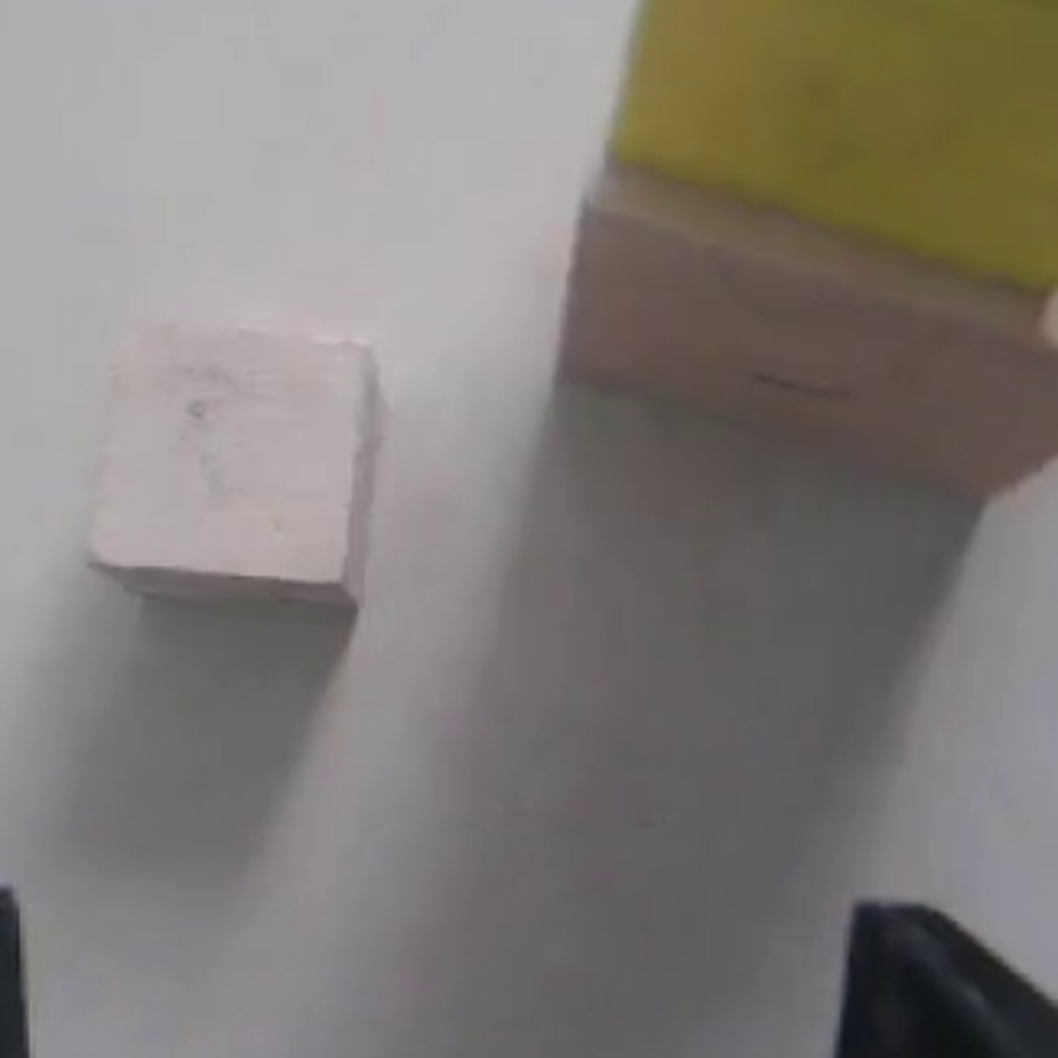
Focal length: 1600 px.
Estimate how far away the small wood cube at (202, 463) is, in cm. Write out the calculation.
Actual size ≈ 4.1 cm
Endpoints: (105, 455), (371, 479)
Size in the image = √((371 - 105)² + (479 - 455)²) = 267 px
Distance from the camera = focal length · actual size / size in the image = 1600 · 4.1 / 267 = 24.6 cm
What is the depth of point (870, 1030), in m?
0.11
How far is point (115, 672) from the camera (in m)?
0.28
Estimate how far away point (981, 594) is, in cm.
27.7
